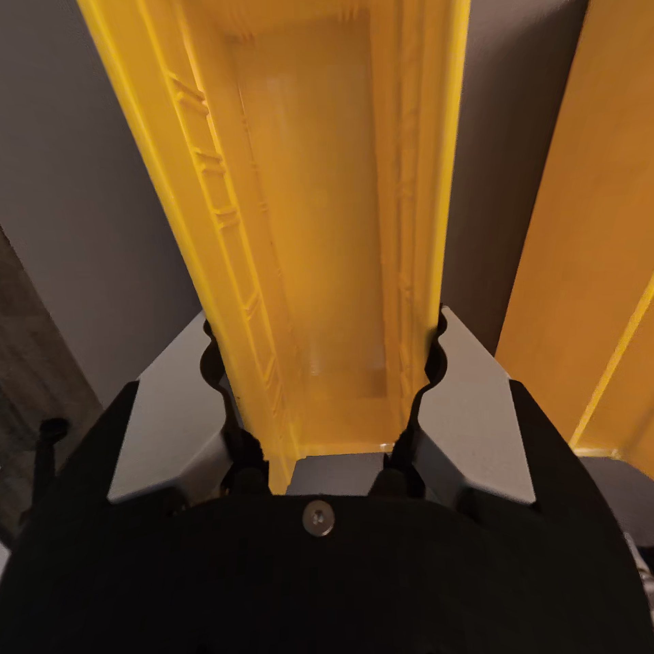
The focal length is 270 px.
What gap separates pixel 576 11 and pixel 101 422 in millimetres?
272

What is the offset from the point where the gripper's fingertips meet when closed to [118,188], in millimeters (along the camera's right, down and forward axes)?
(-146, -83, 40)

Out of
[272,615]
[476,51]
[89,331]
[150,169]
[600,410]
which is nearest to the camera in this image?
[272,615]

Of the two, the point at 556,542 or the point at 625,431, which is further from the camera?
the point at 625,431

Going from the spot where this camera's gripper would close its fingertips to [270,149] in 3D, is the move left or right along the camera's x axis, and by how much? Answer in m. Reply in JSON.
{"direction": "left", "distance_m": 0.034}

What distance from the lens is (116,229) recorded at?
0.206 m

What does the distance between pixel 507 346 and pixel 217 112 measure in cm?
23.4

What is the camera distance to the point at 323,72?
14.6cm

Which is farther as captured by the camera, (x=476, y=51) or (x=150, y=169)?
(x=476, y=51)

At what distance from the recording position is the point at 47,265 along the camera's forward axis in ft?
0.728

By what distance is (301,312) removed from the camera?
8.65 inches

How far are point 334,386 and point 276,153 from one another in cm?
18.2

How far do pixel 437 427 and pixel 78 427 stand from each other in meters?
1.935

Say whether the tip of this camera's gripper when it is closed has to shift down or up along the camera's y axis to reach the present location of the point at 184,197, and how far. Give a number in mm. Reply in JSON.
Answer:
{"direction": "up", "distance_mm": 34}

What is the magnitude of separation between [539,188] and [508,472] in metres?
0.190

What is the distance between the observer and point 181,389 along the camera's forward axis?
8.2 cm

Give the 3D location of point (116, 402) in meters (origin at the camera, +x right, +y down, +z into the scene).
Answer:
(-0.060, 0.022, 0.078)

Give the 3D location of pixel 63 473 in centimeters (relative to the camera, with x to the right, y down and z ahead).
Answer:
(-5.9, 3.3, 6.1)

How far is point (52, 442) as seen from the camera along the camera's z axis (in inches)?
52.04

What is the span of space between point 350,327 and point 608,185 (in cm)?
15.8

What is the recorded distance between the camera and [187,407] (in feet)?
0.252

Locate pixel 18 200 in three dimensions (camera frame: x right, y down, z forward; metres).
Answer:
(-0.224, -0.092, 0.200)

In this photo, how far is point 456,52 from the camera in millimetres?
79

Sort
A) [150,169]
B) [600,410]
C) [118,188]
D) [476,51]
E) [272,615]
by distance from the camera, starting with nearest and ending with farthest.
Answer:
[272,615]
[150,169]
[476,51]
[118,188]
[600,410]

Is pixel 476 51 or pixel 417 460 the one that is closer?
pixel 417 460

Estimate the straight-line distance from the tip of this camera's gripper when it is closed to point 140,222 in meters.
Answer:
0.159

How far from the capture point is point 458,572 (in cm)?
4.4
